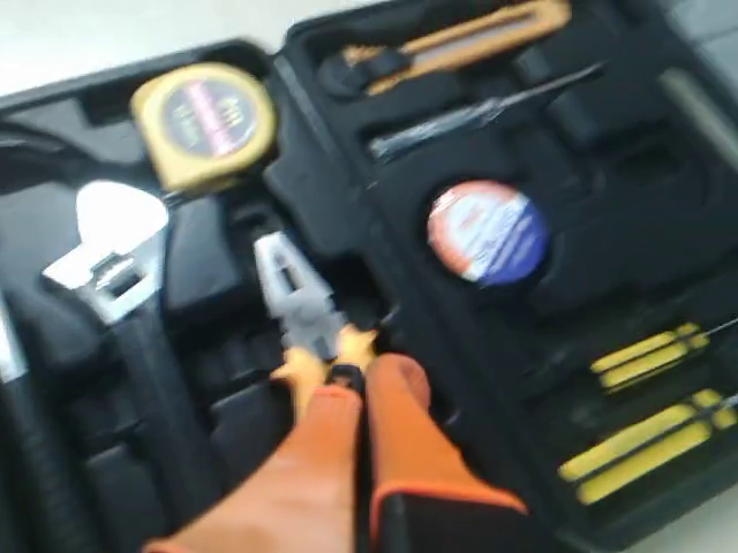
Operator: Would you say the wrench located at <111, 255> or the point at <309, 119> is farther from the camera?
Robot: The point at <309, 119>
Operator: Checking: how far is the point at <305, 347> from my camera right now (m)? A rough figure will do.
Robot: Roughly 0.23m
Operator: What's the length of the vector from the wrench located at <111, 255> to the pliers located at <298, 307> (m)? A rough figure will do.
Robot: Roughly 0.08m
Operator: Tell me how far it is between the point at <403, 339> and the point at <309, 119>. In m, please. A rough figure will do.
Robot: Roughly 0.11m
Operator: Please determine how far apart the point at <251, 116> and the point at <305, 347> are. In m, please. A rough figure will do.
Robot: Roughly 0.11m
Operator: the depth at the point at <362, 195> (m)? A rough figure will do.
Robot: Roughly 0.25m
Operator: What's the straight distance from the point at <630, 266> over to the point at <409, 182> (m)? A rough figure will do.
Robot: Roughly 0.11m
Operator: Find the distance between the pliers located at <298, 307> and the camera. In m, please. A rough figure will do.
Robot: Roughly 0.24m
